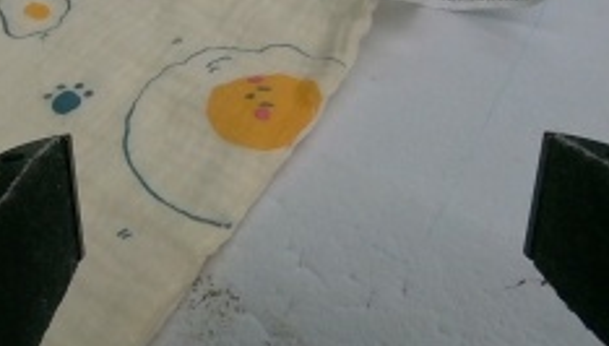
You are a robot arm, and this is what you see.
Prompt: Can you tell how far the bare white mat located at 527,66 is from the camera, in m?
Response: 0.20

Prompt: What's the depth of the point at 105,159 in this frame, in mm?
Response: 173

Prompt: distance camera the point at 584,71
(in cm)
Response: 20

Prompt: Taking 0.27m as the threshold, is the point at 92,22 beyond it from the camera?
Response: no

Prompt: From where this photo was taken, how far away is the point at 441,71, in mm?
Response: 196

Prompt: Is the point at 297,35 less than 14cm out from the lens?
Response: no

